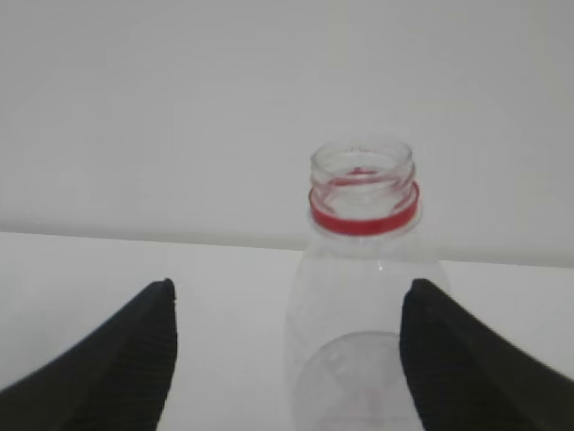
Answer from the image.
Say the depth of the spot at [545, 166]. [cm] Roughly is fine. about 38 cm
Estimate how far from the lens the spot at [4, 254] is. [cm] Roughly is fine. about 55 cm
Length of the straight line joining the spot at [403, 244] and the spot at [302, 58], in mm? about 204 mm
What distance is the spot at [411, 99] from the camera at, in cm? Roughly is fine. about 38 cm
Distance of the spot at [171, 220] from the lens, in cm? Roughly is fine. about 52 cm
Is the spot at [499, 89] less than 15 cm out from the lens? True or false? false
